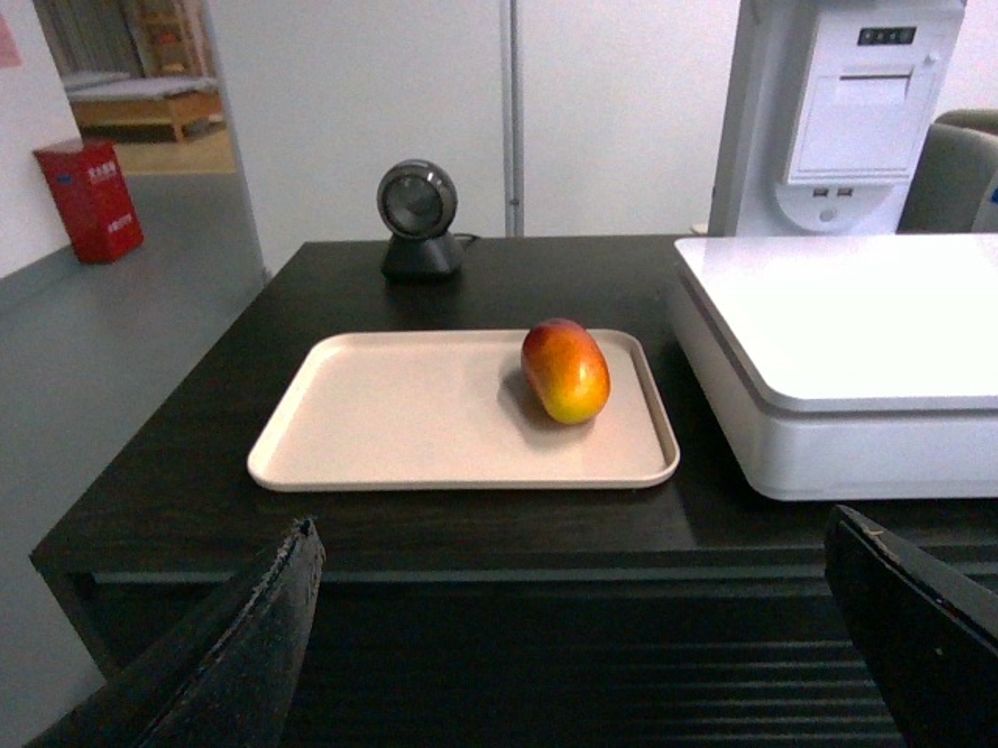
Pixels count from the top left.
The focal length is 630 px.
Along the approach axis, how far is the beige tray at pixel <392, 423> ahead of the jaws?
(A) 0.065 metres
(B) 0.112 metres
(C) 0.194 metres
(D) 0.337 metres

(D)

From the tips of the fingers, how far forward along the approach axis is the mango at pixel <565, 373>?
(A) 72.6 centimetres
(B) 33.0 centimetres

(B)

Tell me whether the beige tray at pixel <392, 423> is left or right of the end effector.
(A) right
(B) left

(B)

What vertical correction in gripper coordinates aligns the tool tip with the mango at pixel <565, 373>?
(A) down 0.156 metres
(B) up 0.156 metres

(A)

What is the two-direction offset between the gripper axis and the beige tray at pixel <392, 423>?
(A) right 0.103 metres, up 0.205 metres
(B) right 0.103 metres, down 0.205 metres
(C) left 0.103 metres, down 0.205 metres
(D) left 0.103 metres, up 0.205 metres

(C)

